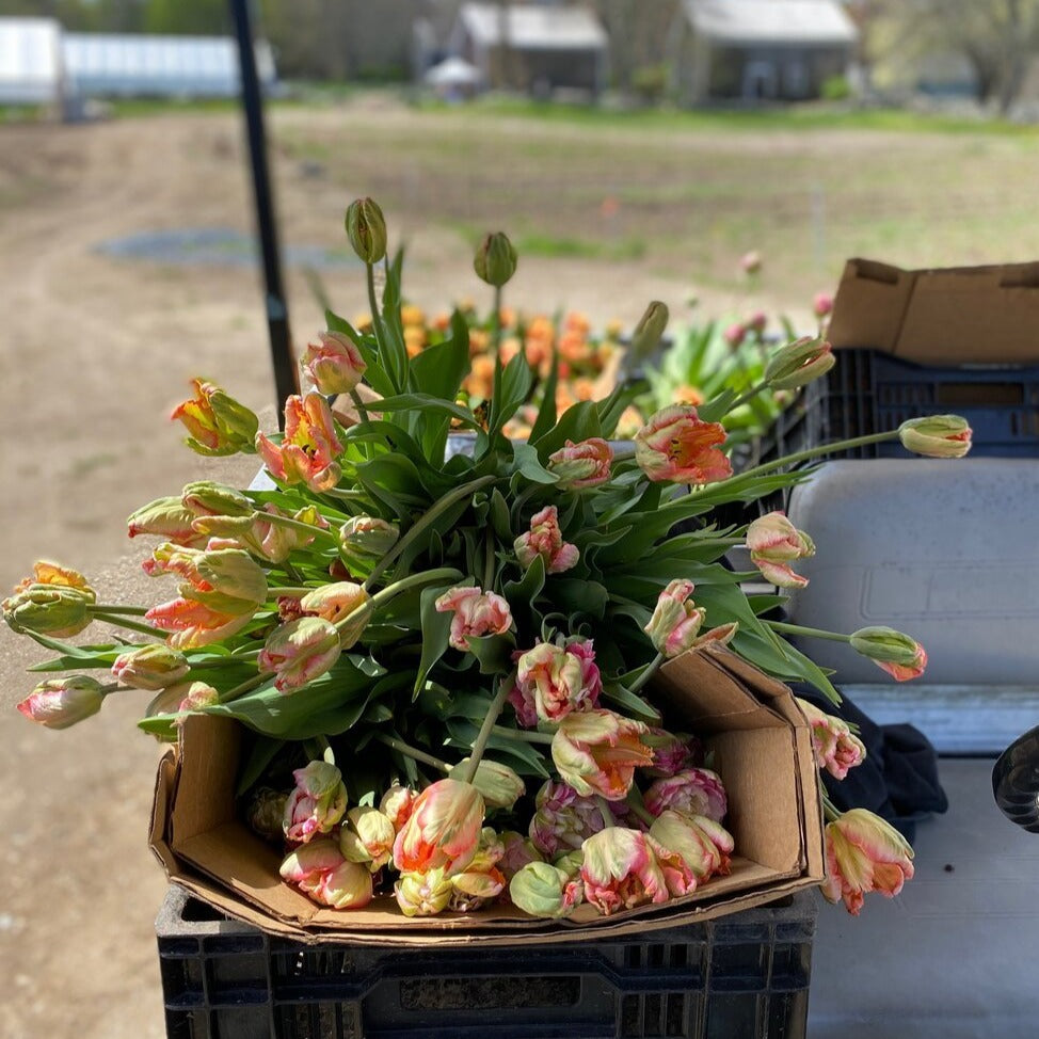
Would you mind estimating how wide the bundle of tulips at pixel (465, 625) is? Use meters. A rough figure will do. Something like 0.6 m.
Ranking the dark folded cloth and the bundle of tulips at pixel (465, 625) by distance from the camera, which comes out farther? The dark folded cloth, I'd say.
